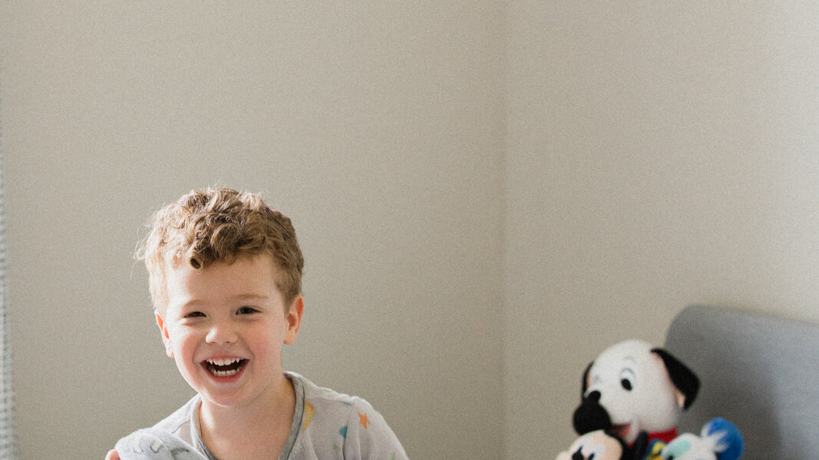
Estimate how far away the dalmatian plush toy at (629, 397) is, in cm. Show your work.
Edge pixels: (581, 389), (699, 389)
True size ≈ 18.4 cm
Apparent size = 699 - 581 = 118 px
Focal length ≈ 1640 px
Distance from the camera = focal length * true size / apparent size = 1640 * 18.4 / 118 = 255.7 cm
